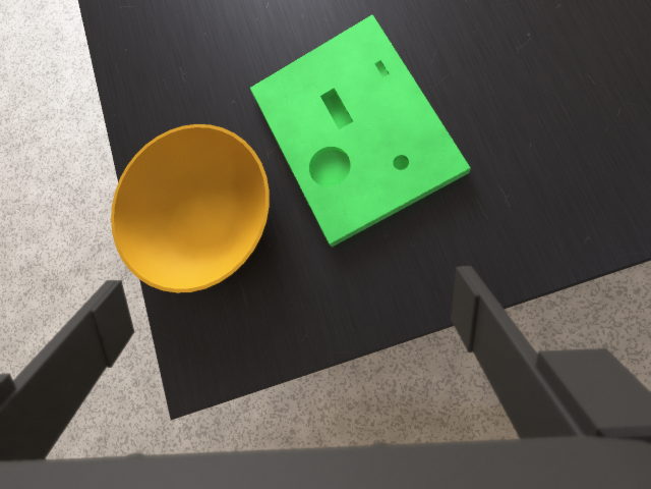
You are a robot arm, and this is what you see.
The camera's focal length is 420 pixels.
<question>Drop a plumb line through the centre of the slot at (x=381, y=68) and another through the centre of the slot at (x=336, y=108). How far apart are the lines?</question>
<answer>About 2.0 inches.</answer>
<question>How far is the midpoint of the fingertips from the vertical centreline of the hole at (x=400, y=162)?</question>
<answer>About 5.0 inches.</answer>
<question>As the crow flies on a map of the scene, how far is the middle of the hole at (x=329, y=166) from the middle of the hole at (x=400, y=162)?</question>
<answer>About 2.4 inches.</answer>
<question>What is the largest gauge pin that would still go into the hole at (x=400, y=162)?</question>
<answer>About 0.5 inches.</answer>
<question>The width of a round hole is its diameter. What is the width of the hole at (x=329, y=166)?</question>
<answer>About 1.4 inches.</answer>
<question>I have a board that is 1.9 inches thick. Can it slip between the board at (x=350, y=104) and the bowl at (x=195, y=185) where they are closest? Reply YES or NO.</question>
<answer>NO.</answer>
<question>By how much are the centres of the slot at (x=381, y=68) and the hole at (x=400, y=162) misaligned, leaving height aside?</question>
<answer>About 3.5 inches.</answer>
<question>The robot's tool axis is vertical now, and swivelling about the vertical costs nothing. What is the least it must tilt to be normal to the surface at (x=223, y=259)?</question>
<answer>About 35°.</answer>
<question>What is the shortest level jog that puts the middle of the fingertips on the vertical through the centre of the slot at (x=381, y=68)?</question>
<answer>About 8.3 inches.</answer>
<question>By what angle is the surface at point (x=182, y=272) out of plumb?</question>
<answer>About 47°.</answer>
